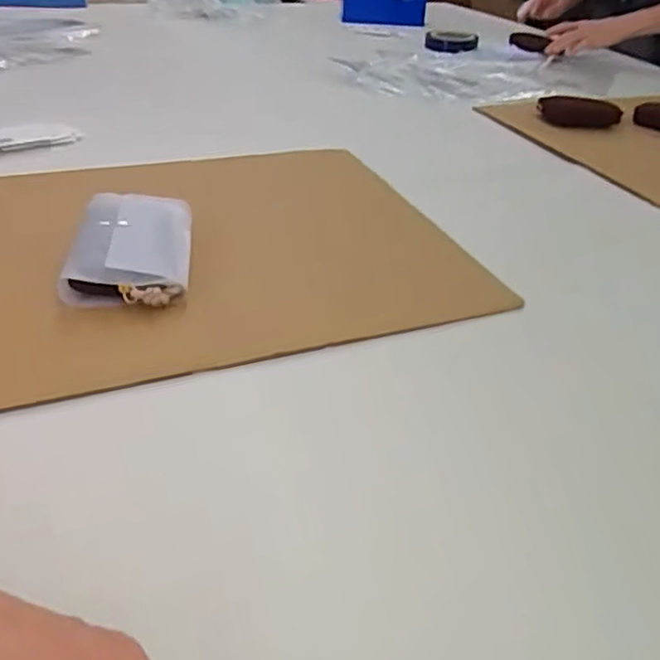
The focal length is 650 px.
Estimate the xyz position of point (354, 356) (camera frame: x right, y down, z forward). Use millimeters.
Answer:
(18, 20, 479)

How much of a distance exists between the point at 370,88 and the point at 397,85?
0.165 feet

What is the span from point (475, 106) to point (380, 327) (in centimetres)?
61.8

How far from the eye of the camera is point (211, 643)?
1.374 ft

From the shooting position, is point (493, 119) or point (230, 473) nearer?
point (230, 473)

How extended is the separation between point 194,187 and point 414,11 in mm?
1060

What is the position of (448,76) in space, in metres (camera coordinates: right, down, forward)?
(0.198, -0.424, 1.081)

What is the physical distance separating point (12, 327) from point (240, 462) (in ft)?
0.914

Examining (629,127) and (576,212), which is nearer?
(576,212)

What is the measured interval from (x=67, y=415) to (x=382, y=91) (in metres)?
0.766

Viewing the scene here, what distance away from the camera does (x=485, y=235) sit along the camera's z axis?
0.789 m

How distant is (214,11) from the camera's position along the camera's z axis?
57.30 inches

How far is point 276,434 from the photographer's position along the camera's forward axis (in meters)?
0.456

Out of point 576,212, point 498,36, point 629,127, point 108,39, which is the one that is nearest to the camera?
point 576,212

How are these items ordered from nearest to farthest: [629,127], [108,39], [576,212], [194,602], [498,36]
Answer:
[194,602] < [576,212] < [629,127] < [108,39] < [498,36]

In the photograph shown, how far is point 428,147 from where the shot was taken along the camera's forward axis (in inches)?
34.86

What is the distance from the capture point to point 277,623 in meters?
0.430

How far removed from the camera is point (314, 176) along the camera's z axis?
0.706 meters

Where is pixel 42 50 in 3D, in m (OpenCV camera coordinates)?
(-0.491, -0.478, 1.104)

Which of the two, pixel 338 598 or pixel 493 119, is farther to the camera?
pixel 493 119

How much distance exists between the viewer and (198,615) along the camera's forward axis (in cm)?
42.2

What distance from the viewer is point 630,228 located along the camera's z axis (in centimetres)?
73.9
